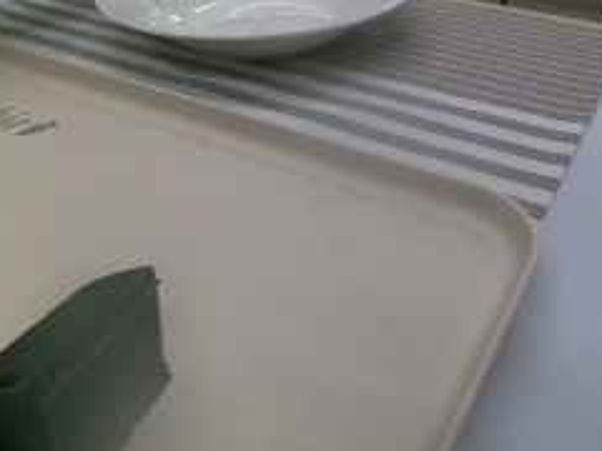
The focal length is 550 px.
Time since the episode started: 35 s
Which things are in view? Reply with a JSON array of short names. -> ["beige tray", "dark grey-green block-like object", "white dish", "striped placemat", "pale table surface"]
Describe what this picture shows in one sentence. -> A beige tray with a dark grey-green block-like object on it sits beside a striped placemat that has a white dish on it.
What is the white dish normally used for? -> Holding or serving food
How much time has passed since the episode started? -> 35 seconds have passed since the episode started.
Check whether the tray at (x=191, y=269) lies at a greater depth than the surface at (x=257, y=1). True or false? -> false
